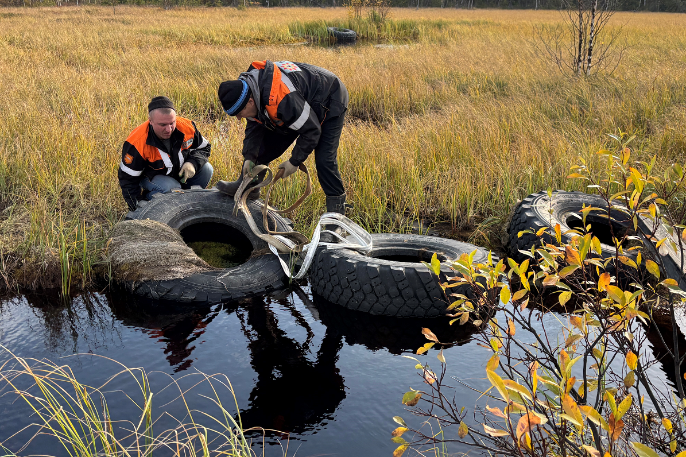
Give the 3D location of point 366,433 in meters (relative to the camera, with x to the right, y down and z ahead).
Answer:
(0.12, 0.98, 2.54)

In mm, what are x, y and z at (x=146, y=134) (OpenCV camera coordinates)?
(-1710, -823, 4536)

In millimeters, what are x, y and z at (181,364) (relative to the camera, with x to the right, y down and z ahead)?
(-911, 767, 3020)

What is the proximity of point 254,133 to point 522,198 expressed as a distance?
2538 mm

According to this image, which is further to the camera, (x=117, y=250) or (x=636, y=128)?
(x=636, y=128)

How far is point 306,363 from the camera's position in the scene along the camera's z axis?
3.09 meters

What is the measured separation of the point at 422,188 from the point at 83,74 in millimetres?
6930

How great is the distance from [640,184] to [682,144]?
5.26 meters

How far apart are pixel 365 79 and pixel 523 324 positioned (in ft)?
26.9

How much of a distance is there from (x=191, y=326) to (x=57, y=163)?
3017mm

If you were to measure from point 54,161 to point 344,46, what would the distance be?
11.9 meters

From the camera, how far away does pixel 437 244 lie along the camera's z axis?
4.04m

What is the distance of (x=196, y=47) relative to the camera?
44.8ft

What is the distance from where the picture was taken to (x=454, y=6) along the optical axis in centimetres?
5494

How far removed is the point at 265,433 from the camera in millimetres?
2544

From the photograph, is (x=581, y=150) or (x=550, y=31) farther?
(x=550, y=31)

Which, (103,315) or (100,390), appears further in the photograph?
(103,315)

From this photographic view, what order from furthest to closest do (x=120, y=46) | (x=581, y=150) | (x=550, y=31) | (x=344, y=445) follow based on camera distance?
(x=550, y=31) → (x=120, y=46) → (x=581, y=150) → (x=344, y=445)

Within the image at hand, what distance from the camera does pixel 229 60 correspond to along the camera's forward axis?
430 inches

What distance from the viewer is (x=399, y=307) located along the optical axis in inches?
138

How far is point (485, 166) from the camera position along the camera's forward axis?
17.4ft

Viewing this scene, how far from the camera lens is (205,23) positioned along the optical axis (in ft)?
66.2

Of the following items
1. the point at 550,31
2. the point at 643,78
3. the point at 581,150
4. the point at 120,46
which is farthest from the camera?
the point at 550,31
